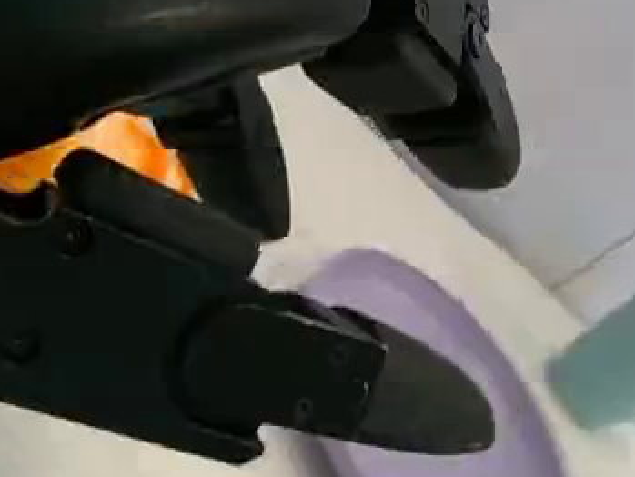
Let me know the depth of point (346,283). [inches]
15.8 in
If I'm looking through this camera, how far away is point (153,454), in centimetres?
26.8 cm
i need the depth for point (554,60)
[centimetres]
57.3 cm
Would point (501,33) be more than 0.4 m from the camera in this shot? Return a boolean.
true
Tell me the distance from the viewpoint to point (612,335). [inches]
20.5 in
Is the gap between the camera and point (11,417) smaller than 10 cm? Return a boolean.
false
